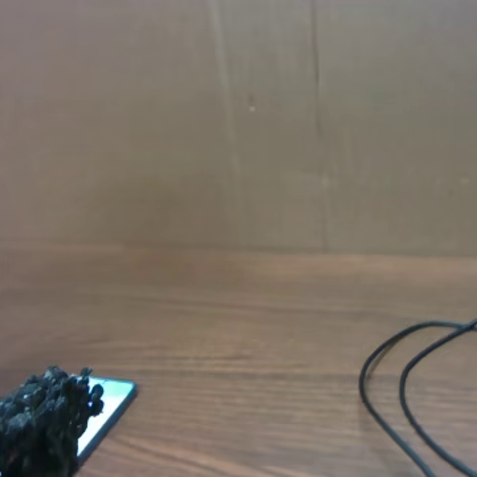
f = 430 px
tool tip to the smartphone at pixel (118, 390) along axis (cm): 24.7
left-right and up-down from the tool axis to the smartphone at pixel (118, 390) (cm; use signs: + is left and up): +17.6, -24.0
